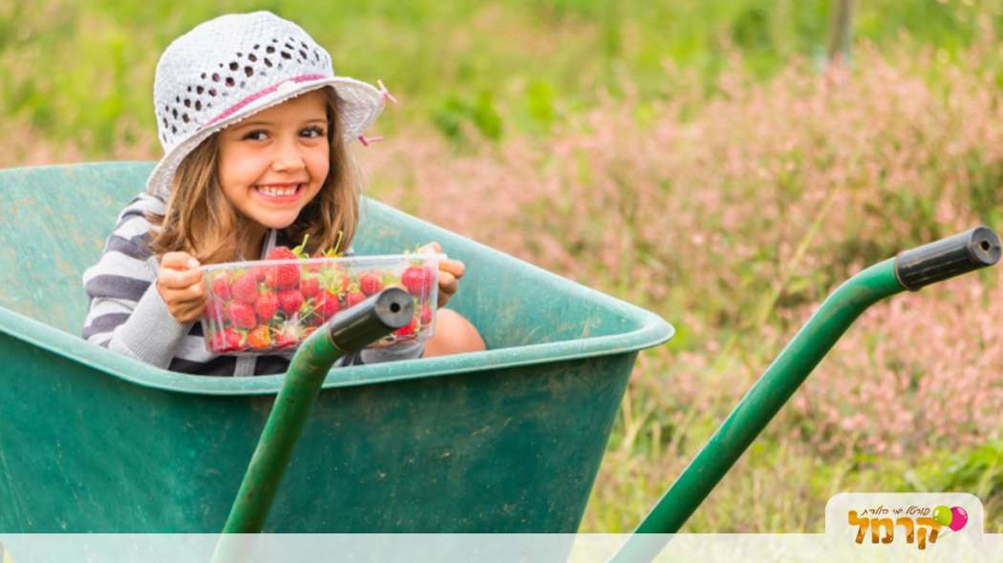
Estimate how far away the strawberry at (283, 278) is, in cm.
286.5
